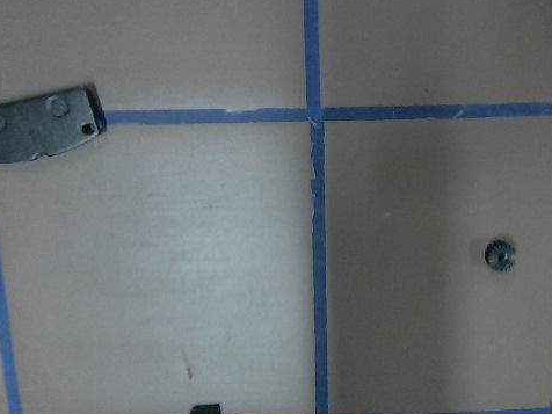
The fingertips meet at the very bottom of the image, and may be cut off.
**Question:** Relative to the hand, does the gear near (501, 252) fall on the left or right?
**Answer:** That's right.

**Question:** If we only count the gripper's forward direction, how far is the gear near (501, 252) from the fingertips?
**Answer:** The gear near (501, 252) is 24.5 cm ahead.

